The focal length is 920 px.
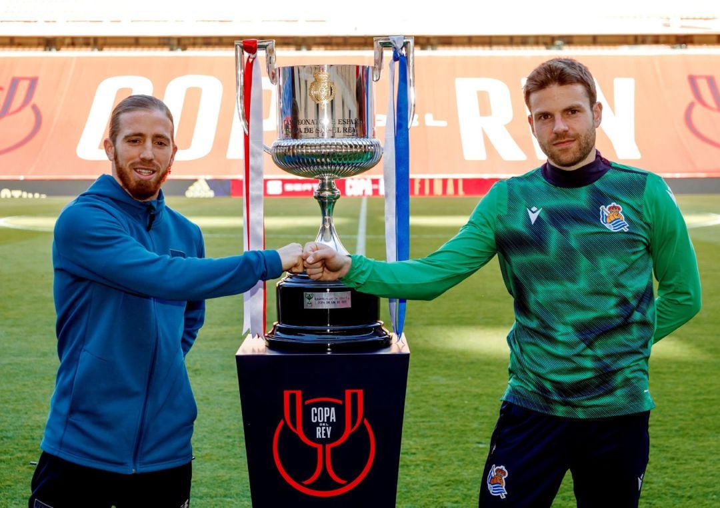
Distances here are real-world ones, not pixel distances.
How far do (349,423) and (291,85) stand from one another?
30.9 inches

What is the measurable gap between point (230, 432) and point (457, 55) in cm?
1330

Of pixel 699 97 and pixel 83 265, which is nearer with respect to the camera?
pixel 83 265

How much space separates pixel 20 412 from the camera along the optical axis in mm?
3881

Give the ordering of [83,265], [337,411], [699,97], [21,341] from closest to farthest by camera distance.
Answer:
[83,265], [337,411], [21,341], [699,97]

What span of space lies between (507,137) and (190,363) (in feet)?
35.0

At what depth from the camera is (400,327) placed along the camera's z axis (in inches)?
88.8

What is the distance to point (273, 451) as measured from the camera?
6.84 ft

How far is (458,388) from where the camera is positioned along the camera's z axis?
169 inches

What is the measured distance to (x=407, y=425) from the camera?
148 inches

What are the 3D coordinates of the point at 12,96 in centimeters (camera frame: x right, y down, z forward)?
(-580, -263, 1526)

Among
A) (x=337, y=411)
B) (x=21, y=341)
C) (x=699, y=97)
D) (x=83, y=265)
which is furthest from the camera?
(x=699, y=97)

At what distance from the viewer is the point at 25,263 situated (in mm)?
8453

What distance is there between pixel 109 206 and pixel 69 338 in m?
0.27

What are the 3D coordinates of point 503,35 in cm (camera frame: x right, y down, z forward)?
(287, -436, 1830)

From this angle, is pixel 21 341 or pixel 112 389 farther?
pixel 21 341

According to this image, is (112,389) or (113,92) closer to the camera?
(112,389)

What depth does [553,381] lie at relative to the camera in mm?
1838

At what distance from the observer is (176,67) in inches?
611

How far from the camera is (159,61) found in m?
15.6

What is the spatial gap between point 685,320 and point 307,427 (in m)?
0.87

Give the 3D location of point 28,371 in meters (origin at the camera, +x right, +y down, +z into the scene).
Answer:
(-1.67, 0.59, 4.60)

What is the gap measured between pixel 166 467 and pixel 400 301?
2.42ft
